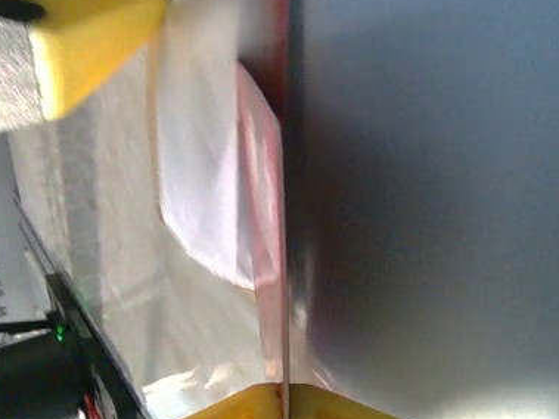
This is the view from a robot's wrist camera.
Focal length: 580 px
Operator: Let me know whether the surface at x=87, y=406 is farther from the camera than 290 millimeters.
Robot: yes
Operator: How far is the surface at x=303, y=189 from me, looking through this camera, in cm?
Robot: 10.9 centimeters
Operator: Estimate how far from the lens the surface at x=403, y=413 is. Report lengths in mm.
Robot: 100 millimeters
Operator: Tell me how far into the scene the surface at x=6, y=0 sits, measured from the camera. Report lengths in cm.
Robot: 10.6 centimeters
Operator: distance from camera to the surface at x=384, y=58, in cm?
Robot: 8.3 centimeters
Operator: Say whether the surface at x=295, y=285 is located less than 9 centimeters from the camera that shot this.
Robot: no
